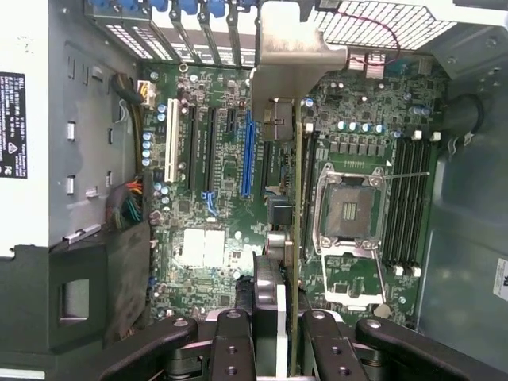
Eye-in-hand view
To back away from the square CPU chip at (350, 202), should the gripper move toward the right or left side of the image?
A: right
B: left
B
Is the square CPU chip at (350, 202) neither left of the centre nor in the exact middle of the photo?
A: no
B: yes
B
